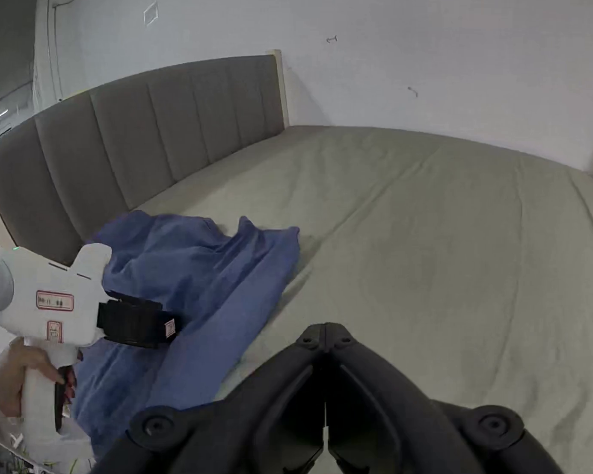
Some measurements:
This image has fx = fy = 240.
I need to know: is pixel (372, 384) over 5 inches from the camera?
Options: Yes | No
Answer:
No
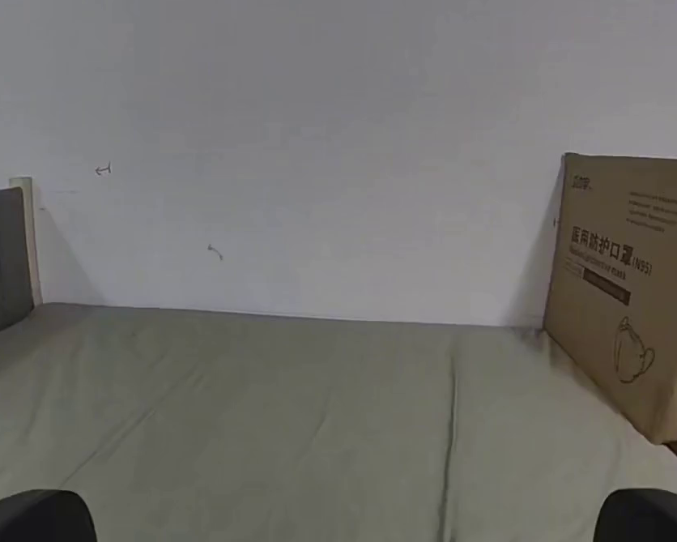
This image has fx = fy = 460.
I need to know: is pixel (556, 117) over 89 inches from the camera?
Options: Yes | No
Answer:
No
